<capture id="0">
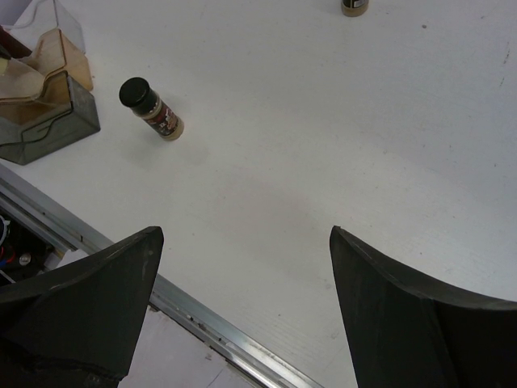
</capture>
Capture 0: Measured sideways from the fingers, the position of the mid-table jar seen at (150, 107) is 132 mm to the left.
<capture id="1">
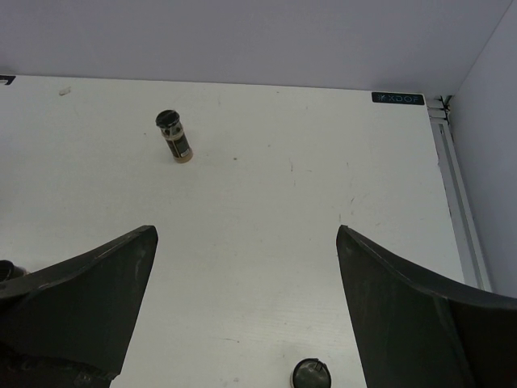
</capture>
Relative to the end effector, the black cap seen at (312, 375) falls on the right.
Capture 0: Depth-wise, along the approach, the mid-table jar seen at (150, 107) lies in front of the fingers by 258 mm.
